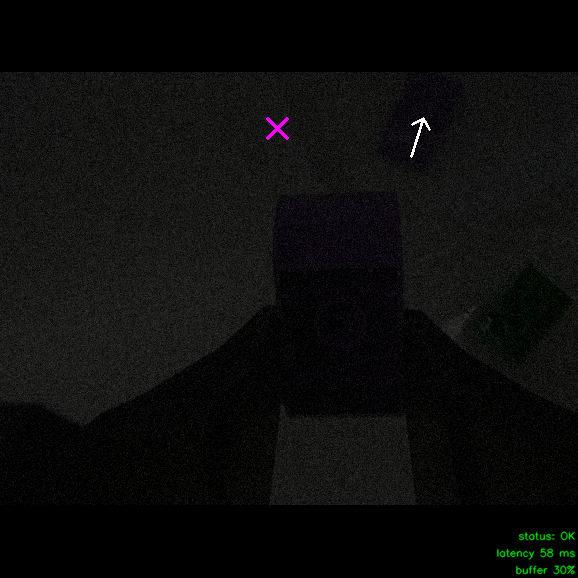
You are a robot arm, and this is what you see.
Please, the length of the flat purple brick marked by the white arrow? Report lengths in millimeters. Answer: It measures roughly 60 mm.
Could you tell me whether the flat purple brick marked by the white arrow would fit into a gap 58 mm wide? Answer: Yes
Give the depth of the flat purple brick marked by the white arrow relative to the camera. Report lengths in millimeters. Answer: It's 313 mm away.
